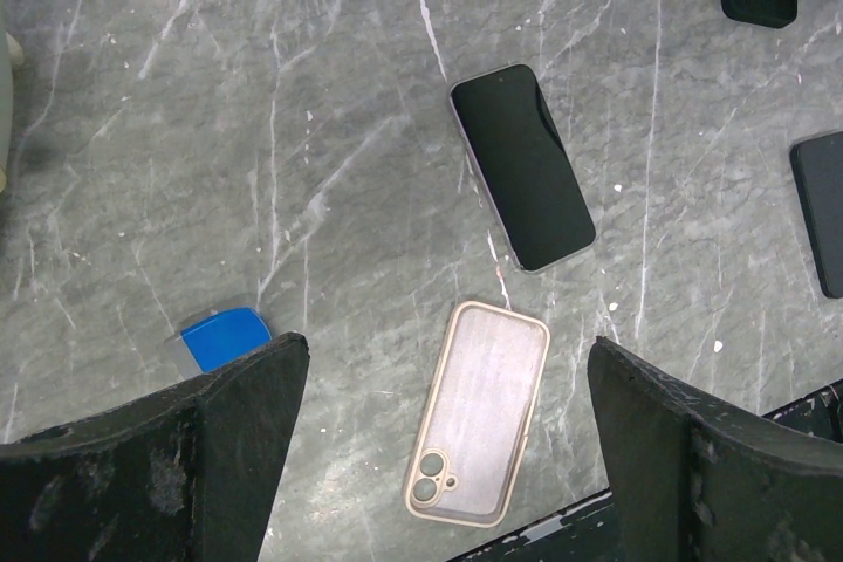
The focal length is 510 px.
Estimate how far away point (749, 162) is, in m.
0.443
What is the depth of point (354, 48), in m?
0.349
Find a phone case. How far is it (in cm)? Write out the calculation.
Pixel: (497, 342)
Edges: (449, 521), (506, 311)
Size in pixels = sqrt((506 - 449)^2 + (521 - 311)^2) = 218 px
Actual size ≈ 15.4 cm
Depth = focal length * actual size / size in pixels = 510 * 15.4 / 218 = 36.0 cm
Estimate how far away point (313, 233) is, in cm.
33.7
